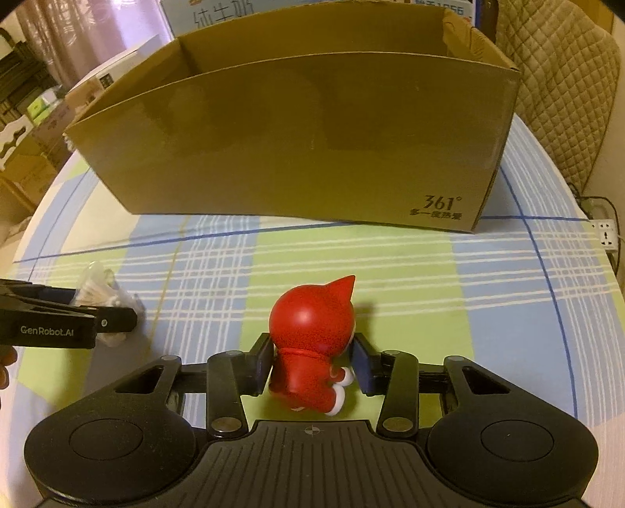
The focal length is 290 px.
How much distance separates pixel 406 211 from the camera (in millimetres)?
188

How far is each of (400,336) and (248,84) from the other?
163mm

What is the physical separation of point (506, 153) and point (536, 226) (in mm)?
94

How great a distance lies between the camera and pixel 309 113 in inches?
5.37

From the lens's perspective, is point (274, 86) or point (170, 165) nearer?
point (274, 86)

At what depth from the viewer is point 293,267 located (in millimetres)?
202

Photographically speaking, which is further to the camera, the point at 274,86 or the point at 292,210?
the point at 292,210

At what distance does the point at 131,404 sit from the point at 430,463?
0.225 ft

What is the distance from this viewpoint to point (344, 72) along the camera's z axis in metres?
0.11

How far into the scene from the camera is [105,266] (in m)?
0.24

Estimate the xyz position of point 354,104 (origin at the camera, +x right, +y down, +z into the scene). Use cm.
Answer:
(2.1, -8.1, 12.7)

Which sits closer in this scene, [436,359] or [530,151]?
[436,359]

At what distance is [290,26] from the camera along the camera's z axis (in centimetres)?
24.1

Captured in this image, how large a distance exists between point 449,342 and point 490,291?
0.05 metres

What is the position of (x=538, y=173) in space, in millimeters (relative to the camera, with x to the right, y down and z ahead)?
(223, -95, 212)

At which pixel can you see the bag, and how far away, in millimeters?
[97,289], 194 millimeters

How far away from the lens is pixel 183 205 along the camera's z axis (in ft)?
0.78

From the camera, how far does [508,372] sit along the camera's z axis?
5.44 inches
